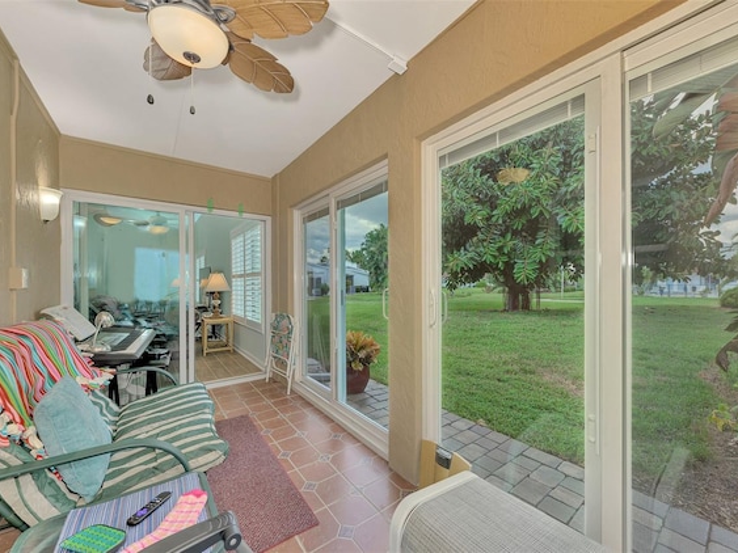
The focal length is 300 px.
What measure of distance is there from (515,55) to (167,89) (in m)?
2.36

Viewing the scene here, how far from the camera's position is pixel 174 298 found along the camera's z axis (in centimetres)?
361

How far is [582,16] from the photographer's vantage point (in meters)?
1.14

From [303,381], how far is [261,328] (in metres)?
1.13

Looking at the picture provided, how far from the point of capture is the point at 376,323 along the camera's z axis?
2626 millimetres

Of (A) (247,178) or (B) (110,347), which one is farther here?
(A) (247,178)

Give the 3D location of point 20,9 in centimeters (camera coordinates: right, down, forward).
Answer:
(-182, -139, 162)

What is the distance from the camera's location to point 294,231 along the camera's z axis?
12.2 ft

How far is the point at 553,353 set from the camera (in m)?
1.40

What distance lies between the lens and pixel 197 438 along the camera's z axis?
157cm

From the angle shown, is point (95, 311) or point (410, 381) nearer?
point (410, 381)

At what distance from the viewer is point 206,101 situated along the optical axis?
239cm

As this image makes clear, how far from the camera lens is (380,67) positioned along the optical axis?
6.56 feet

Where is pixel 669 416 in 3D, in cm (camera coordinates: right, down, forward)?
(108, 50, 106)

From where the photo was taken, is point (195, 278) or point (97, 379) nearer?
point (97, 379)

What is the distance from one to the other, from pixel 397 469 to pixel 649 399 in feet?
5.06

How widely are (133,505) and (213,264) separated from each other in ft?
10.8

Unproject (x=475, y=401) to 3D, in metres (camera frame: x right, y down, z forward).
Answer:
(0.62, 0.73, 1.76)

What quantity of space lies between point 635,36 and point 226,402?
3.99m

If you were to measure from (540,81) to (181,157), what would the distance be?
3.66m

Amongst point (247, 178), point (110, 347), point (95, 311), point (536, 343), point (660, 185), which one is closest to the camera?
point (660, 185)

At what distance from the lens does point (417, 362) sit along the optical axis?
75.5 inches

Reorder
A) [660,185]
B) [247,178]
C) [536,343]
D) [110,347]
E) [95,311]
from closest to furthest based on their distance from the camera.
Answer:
[660,185], [536,343], [110,347], [95,311], [247,178]
